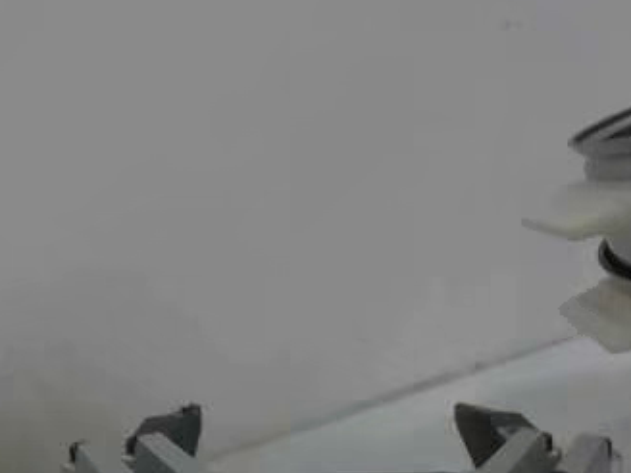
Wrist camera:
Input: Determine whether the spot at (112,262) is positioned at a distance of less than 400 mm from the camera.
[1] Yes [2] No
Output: [2] No
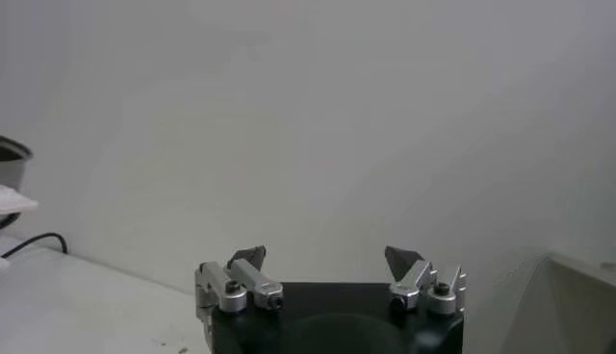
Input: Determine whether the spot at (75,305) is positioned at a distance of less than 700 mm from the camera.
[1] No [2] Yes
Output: [2] Yes
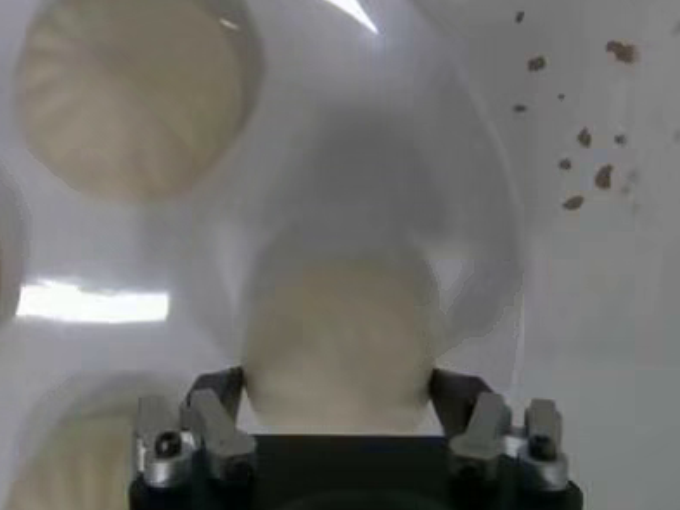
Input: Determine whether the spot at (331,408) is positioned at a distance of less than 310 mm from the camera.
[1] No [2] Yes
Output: [2] Yes
